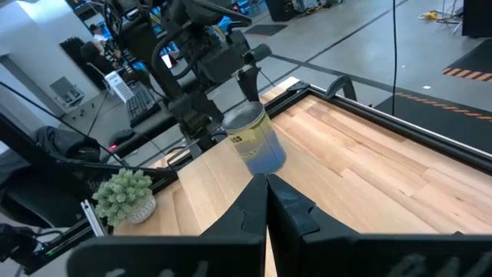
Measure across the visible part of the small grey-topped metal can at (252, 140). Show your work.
Physical size ≈ 6.0 cm
Opposite edges: (236, 149), (274, 130)
Apparent size = √((274 − 236)² + (149 − 130)²) = 42 px
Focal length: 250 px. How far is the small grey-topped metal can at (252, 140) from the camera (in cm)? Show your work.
Depth = focal length × physical size / apparent size = 250 × 6.0 / 42 = 35.7 cm
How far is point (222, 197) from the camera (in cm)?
39.8
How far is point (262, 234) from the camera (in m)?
0.060
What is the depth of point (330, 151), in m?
0.573
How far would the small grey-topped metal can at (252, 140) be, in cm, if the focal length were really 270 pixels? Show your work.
Depth = focal length × physical size / apparent size = 270 × 6.0 / 42 = 38.6 cm
